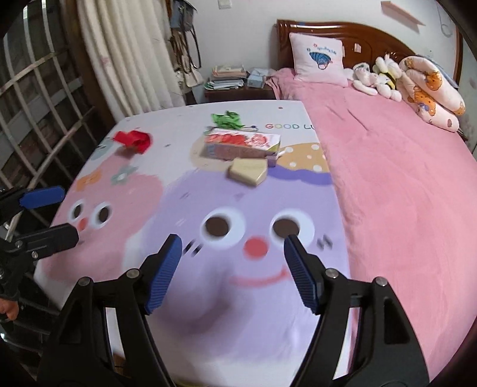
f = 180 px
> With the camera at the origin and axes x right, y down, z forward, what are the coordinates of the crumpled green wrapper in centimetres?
(-1.8, -15.9, 40.4)
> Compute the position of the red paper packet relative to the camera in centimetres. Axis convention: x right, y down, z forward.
(-25.7, -12.1, 40.0)
